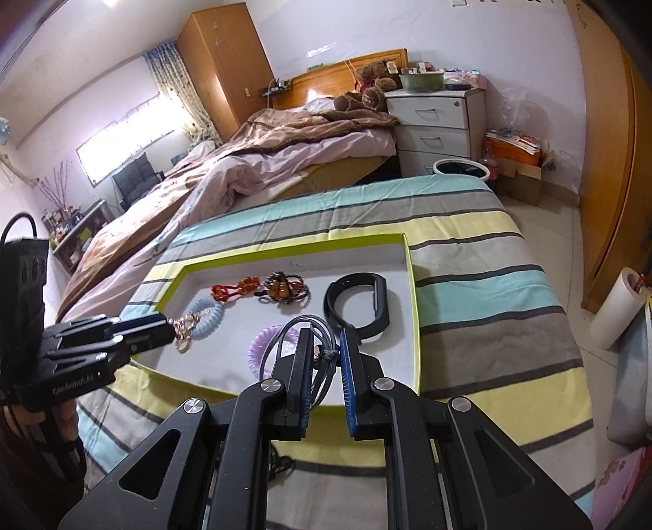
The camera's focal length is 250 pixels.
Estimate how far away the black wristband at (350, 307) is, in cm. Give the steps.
Actual size: about 5.1 cm
Opposite edges: (323, 310), (387, 305)
Size in the image = sqrt((387 - 323)^2 + (310 - 305)^2) = 64 px
Depth = focal length * actual size / size in the image = 250 * 5.1 / 64 = 19.9 cm
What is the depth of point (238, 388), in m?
0.184
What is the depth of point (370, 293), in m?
0.219
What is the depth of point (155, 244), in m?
0.601
